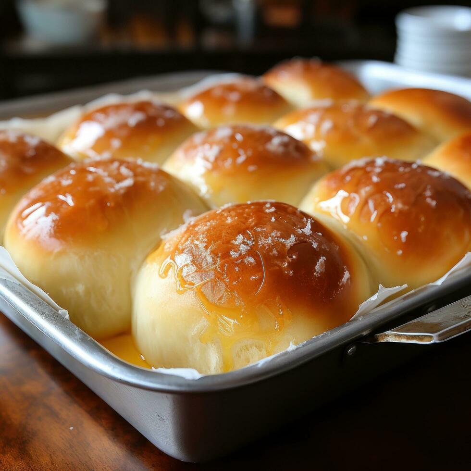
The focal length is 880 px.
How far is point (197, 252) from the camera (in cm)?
29.0
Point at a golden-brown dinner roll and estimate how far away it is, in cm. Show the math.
Position in the image: (244, 288)
Endpoints: (132, 318), (357, 255)
Size in the image = √((357 − 132)² + (318 − 255)²) = 234 px
Real size ≈ 7.6 cm
Distance = focal length × real size / size in the image = 880 × 7.6 / 234 = 28.6 cm
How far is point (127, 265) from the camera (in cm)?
31.3
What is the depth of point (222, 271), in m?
0.283
